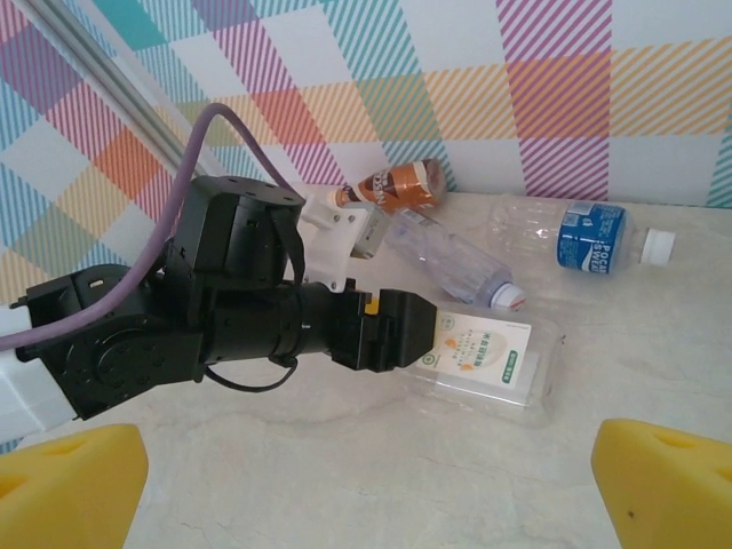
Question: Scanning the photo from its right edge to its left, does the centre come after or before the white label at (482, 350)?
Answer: after

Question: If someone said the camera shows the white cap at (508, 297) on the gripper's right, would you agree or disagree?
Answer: agree

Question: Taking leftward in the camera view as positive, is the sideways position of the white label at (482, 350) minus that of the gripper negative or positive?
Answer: negative

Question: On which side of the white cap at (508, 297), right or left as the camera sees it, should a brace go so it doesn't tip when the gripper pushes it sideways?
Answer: right

